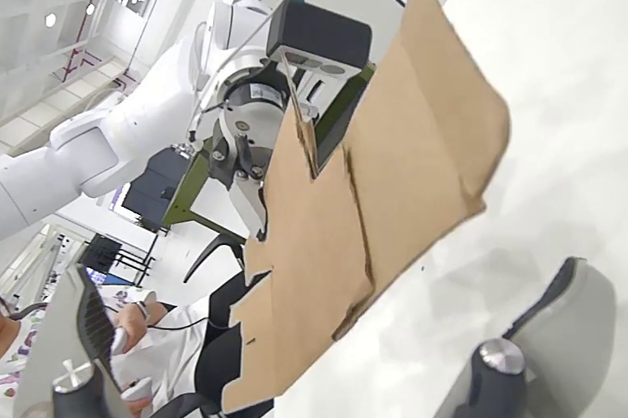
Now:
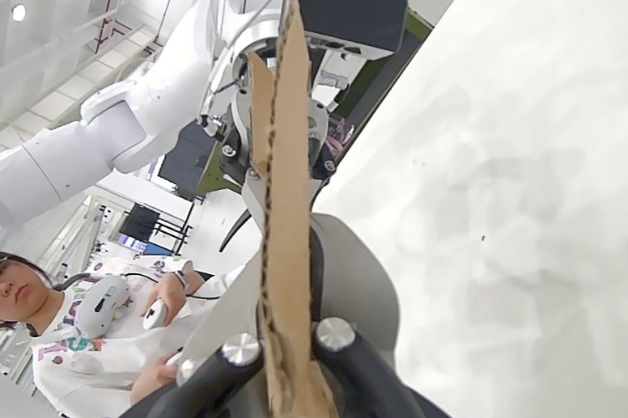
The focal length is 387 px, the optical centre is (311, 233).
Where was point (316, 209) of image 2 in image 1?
hidden
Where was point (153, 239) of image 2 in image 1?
[113, 271]
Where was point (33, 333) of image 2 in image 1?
out of view
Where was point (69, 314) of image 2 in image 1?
[24, 344]
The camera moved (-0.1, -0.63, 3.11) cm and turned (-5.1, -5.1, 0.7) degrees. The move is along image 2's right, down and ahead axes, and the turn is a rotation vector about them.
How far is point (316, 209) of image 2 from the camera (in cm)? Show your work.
Same point in image 1: hidden, so can't triangulate
Depth ≈ 69.8 cm
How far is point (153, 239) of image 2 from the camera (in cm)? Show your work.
Same point in image 1: (113, 271)
Lens distortion: small
Without the rotation = (113, 271) rotated by (5.1, 5.1, -0.7) degrees = (156, 238)
Parallax in x = 156 - 153 = 3 px, too small to triangulate
Depth ≈ 484.0 cm
